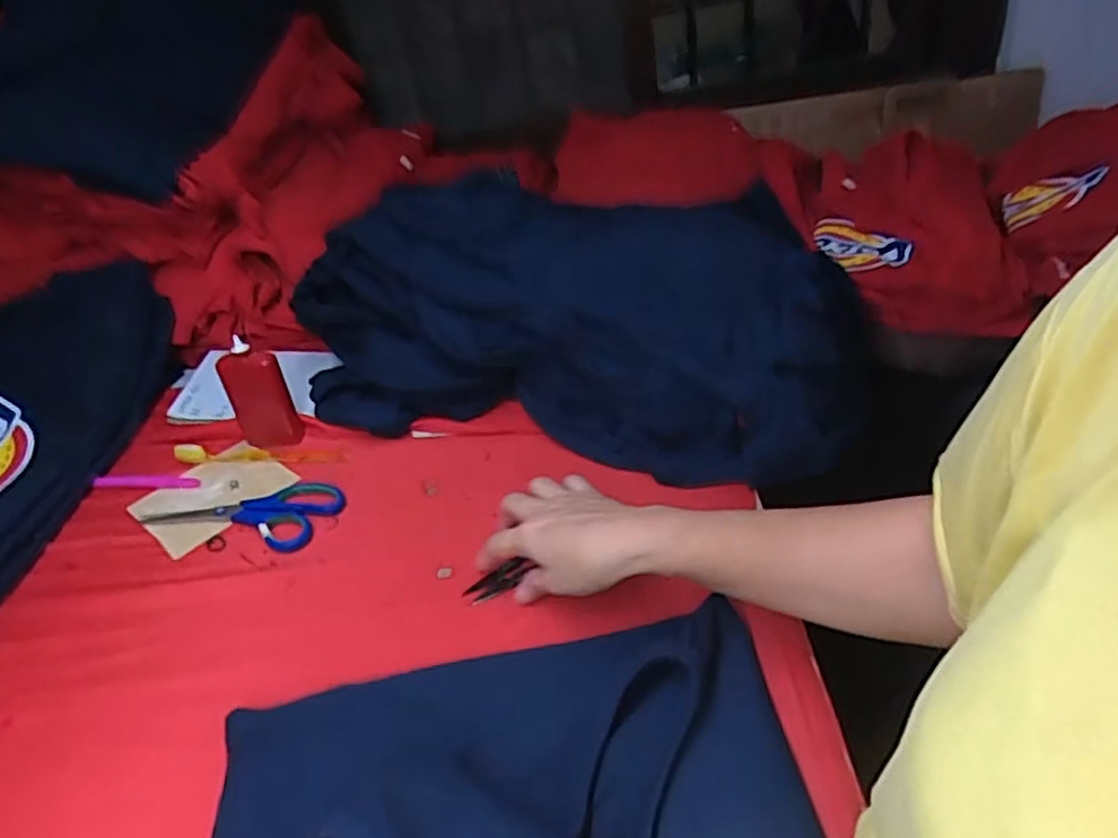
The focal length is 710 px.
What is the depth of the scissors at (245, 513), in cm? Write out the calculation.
Opposite edges: (143, 524), (332, 485)
Real size across the line of sight ≈ 17.6 cm
Size in the image = √((332 - 143)² + (524 - 485)²) = 193 px
Distance = focal length · real size / size in the image = 710 · 17.6 / 193 = 64.7 cm
